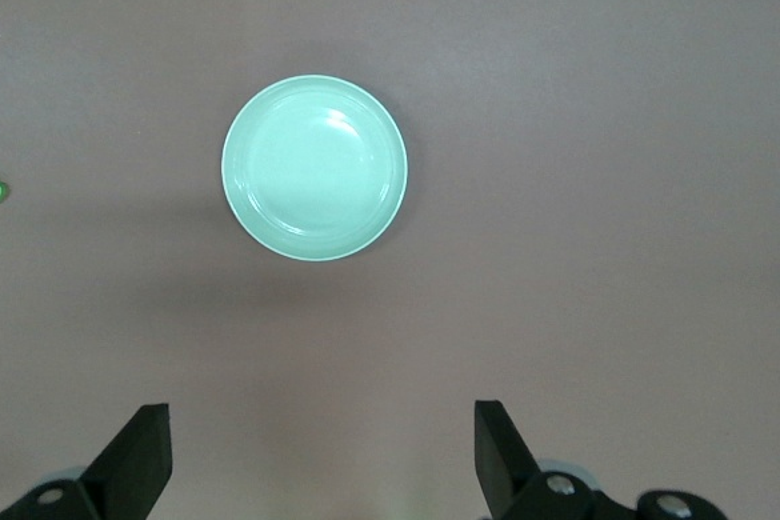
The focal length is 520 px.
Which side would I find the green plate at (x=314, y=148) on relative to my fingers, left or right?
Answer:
The green plate at (x=314, y=148)? left.
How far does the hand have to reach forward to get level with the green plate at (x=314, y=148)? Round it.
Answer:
Estimated 16 in.
